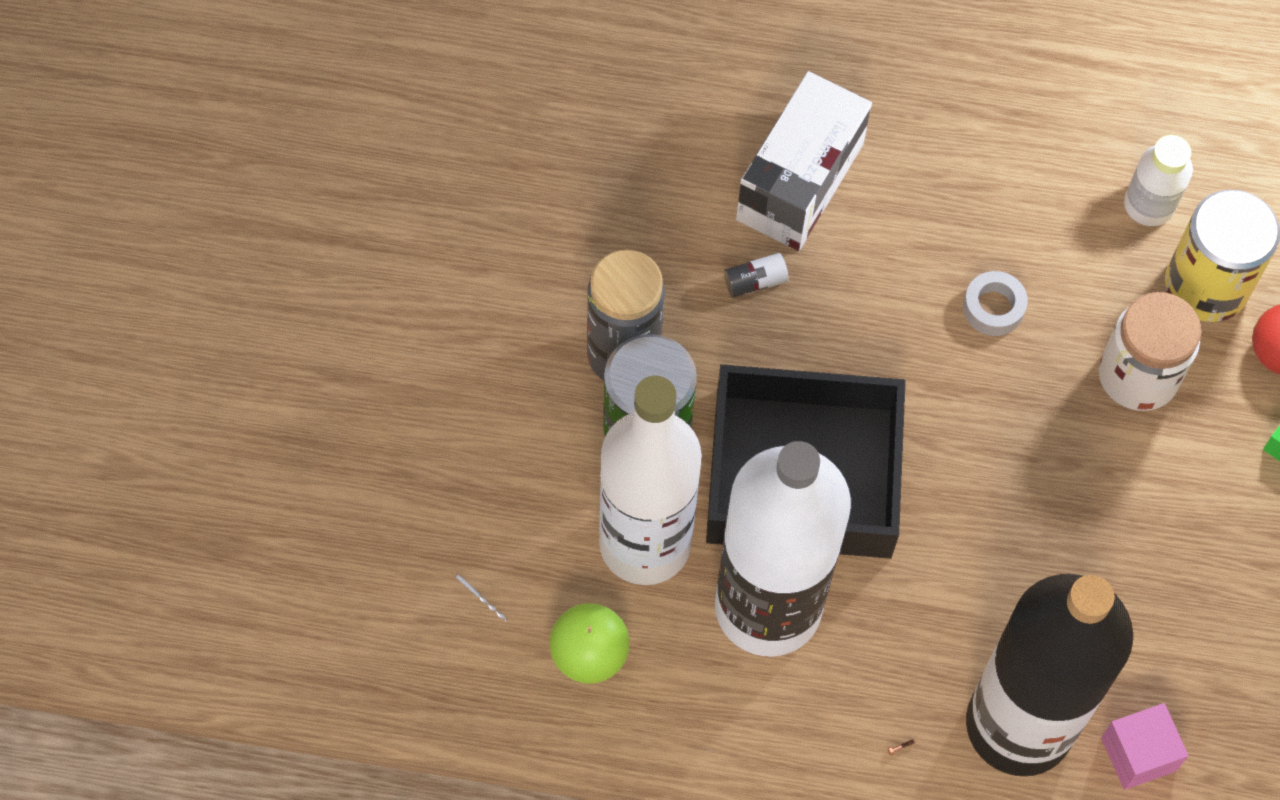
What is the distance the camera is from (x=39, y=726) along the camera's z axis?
2.973m

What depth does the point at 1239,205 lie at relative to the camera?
2100 millimetres

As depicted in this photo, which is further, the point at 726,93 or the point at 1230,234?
the point at 726,93

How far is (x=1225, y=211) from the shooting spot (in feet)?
6.882

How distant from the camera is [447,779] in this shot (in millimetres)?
2959

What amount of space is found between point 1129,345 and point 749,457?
325 mm

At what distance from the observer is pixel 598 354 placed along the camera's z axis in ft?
6.883

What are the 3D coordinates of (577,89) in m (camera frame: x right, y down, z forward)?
(-0.056, -0.277, 2.257)

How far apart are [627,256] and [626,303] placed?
4.2 centimetres

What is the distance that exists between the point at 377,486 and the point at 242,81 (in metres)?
0.409

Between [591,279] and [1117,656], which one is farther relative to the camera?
[591,279]

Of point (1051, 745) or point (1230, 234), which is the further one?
point (1230, 234)

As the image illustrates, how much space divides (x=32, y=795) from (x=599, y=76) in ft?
3.973

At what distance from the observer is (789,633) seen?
200.1cm

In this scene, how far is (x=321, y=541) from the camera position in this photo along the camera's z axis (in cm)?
208.0

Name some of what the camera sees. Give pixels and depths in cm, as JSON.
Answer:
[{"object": "cube", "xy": [1144, 746], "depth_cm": 197.9}, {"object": "bottle", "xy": [780, 548], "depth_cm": 183.2}]

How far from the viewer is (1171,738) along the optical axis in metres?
1.982

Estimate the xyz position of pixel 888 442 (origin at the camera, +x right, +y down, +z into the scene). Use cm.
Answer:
(20.8, 3.6, 212.4)
